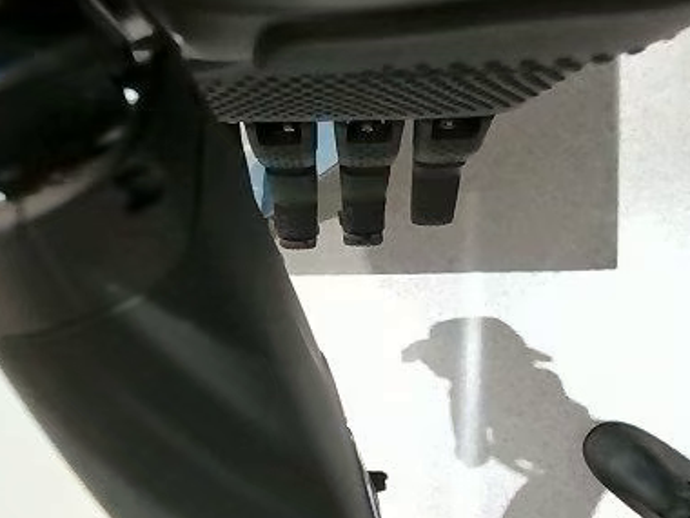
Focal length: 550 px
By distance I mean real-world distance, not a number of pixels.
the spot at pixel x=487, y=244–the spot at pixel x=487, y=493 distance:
305 millimetres.
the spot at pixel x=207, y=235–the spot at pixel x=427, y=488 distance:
668 millimetres.
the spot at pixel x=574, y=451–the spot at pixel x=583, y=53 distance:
637 millimetres.
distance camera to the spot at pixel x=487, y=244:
706 millimetres.
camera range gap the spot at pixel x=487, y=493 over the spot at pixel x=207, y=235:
568 millimetres.
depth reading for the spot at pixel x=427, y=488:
649 millimetres.
